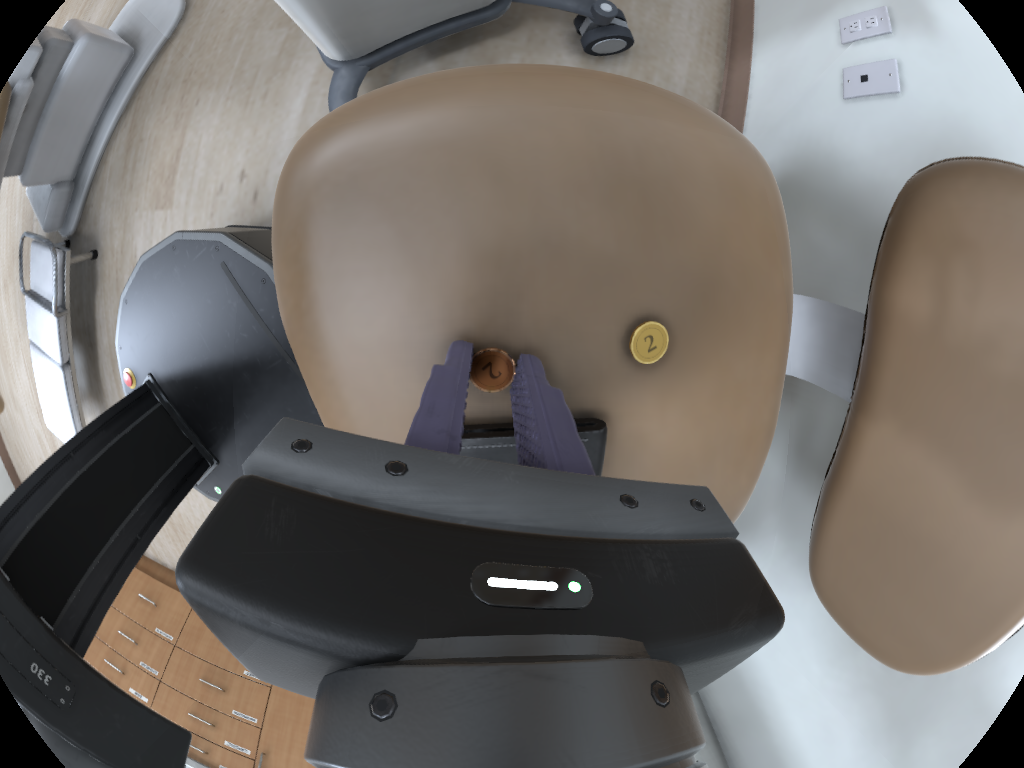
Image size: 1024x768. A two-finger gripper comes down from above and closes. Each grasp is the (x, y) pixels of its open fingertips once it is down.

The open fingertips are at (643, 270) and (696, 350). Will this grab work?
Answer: No

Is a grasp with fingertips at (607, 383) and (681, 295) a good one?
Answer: Yes

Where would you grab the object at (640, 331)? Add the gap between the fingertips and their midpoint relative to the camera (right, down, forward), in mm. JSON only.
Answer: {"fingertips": [[621, 370], [668, 307]], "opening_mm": 46, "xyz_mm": [75, -25, 190]}

